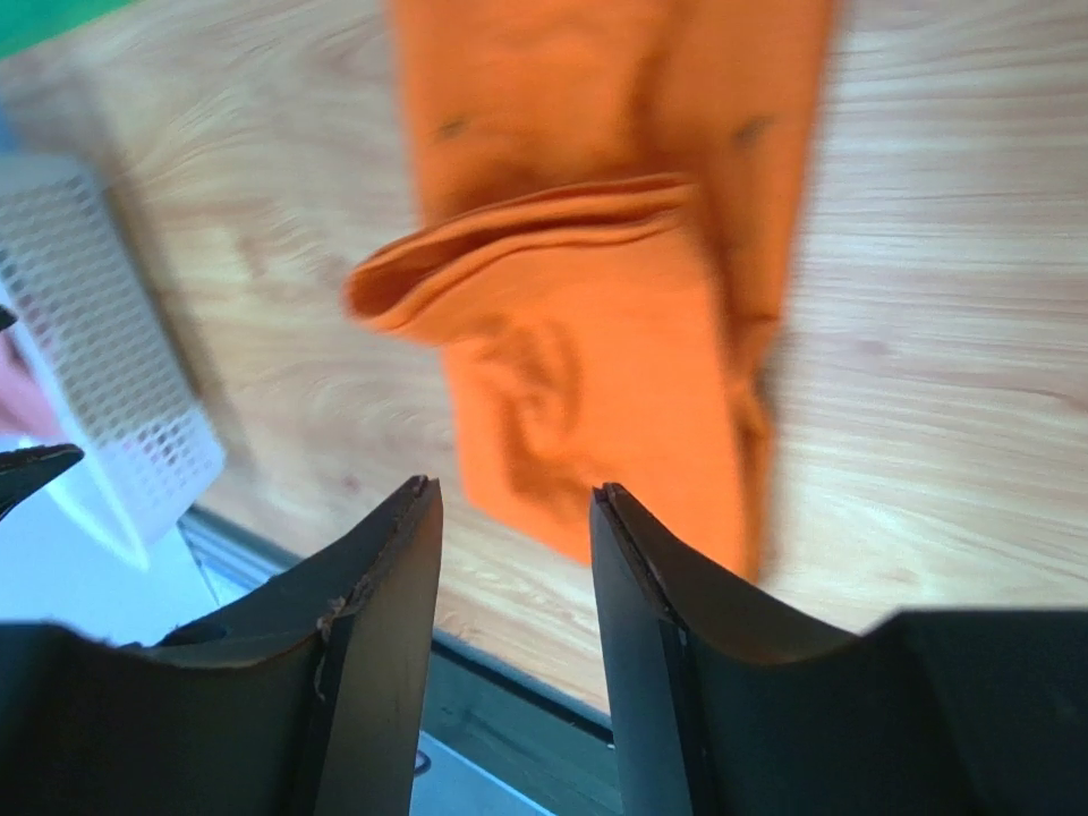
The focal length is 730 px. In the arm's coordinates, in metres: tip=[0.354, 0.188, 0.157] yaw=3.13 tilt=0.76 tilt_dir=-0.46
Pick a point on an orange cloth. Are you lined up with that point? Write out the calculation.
Orange cloth: at (585, 279)
Going straight down, the gripper lands at: (787, 283)
Offset right in the image: about -0.067 m
Offset up in the image: about -0.011 m
Image right, in the arm's axes = (cos(yaw), sin(yaw)) = (cos(3.13), sin(3.13)) = (-1.000, 0.012)
Image up, in the arm's axes = (-sin(yaw), cos(yaw)) = (-0.012, -1.000)
Move = offset right * image right + offset up * image up = -0.067 * (-1.000, 0.012) + (-0.011) * (-0.012, -1.000) = (0.067, 0.010) m
New position = tip + move = (0.354, 0.188) + (0.067, 0.010) = (0.421, 0.198) m
Distance to move = sqrt(0.067^2 + 0.010^2) = 0.068 m
Lined up (within 0.02 m)? 0.068 >= 0.02, so no
